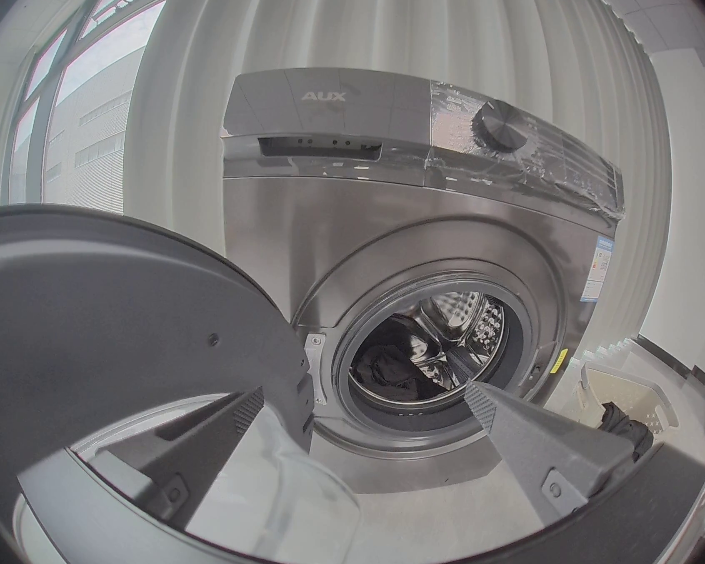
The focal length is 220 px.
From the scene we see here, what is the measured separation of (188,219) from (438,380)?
34.78 inches

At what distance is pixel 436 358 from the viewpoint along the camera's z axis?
25.22 inches

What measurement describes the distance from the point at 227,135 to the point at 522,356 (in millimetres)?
497

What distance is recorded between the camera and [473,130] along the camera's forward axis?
0.563 ft

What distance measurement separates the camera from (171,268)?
0.261ft

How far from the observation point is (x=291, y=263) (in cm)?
23.3

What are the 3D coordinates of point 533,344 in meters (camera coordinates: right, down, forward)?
(0.294, 0.104, 0.280)

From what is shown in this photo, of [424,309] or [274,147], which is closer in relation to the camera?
[274,147]

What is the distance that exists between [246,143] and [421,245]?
21.3cm

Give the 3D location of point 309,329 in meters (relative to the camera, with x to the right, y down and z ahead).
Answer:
(-0.054, 0.059, 0.266)

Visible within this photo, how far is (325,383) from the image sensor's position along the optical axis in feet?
0.972

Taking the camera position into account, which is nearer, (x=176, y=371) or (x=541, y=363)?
(x=176, y=371)

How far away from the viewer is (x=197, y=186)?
53.1 centimetres

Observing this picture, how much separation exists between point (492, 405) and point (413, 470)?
19.95 inches

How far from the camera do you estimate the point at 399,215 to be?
212 millimetres

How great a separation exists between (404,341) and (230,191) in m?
0.585

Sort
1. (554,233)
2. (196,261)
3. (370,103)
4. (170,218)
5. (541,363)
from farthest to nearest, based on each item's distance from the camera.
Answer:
(170,218), (541,363), (554,233), (370,103), (196,261)

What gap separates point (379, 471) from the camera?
1.262 ft

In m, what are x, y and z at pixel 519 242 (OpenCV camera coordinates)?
(0.204, -0.048, 0.219)

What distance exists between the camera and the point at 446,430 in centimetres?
34.4

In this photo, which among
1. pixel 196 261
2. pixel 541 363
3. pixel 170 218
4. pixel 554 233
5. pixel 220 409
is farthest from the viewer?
pixel 170 218

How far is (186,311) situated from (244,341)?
0.051m

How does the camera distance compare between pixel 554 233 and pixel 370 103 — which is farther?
pixel 554 233
